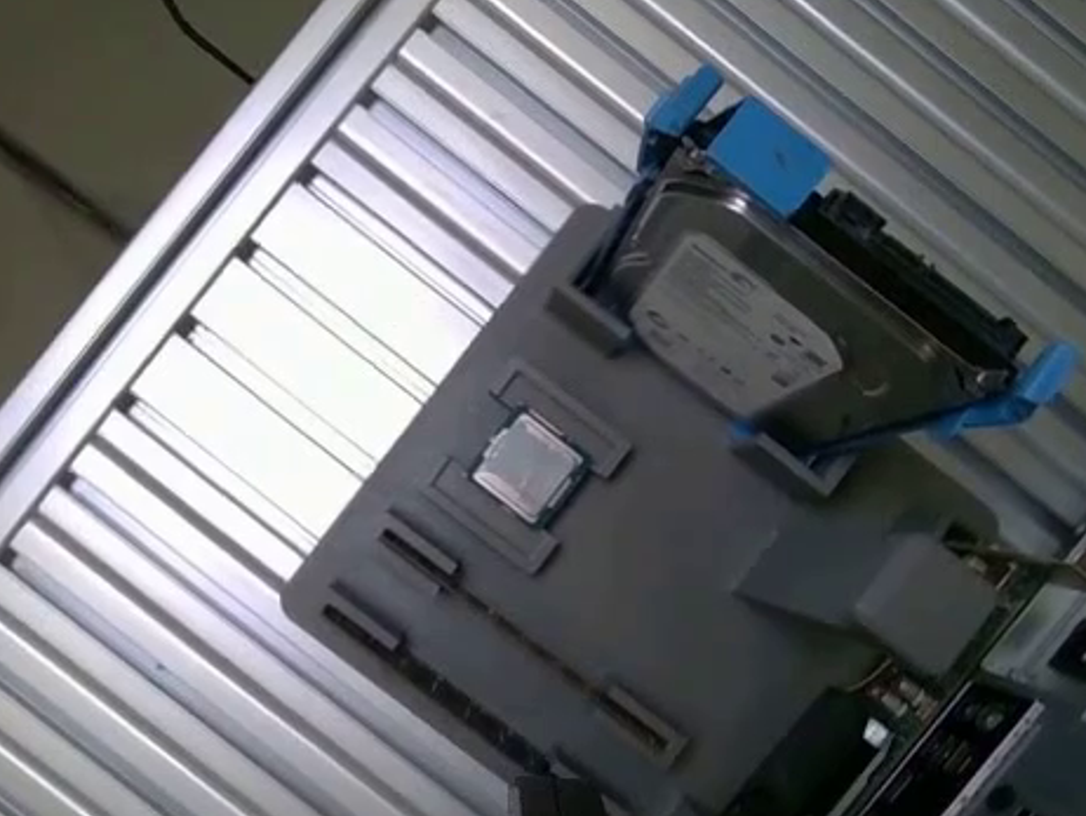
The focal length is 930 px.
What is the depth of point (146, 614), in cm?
37.4
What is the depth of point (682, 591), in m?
0.369
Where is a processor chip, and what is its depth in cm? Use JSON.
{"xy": [530, 469], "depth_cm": 35.7}
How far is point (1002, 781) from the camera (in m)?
0.313
